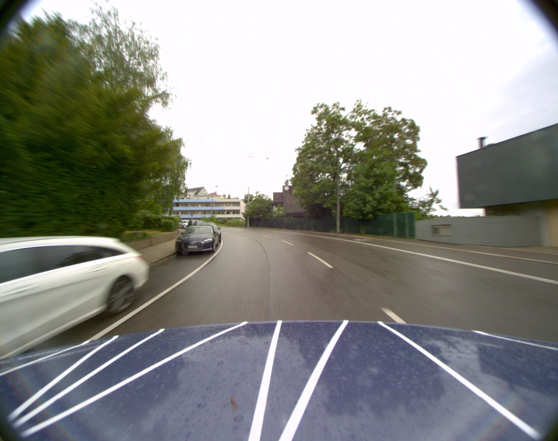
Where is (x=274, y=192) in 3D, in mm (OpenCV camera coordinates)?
(-1168, -6290, 41185)

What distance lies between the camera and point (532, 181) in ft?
31.9

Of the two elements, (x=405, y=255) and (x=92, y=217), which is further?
(x=405, y=255)

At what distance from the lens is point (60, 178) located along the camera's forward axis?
18.4 feet

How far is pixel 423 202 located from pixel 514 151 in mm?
13352

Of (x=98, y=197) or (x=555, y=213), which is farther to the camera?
(x=555, y=213)

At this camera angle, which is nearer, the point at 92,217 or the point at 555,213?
the point at 92,217

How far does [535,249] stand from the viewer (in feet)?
31.5

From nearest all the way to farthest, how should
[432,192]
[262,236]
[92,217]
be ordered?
[92,217], [262,236], [432,192]

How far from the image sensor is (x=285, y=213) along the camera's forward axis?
33.7 metres

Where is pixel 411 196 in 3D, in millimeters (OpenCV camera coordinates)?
(16775, -3263, 24919)

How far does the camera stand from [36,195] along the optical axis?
5149mm

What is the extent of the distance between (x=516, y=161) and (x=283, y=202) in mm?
31216

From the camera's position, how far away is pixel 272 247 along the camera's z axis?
40.1ft

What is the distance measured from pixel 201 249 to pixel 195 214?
66244 mm

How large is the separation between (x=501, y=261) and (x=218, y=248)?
12.7 m

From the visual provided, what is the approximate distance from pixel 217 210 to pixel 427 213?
63.0 m

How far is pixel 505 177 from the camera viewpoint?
10620mm

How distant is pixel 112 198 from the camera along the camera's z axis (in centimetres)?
755

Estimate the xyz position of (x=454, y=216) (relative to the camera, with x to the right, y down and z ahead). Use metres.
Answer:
(10.78, -0.35, 12.09)

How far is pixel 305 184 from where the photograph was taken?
22.8 m

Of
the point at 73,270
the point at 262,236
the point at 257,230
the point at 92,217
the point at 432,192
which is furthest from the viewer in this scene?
the point at 257,230

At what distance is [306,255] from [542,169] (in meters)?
12.1
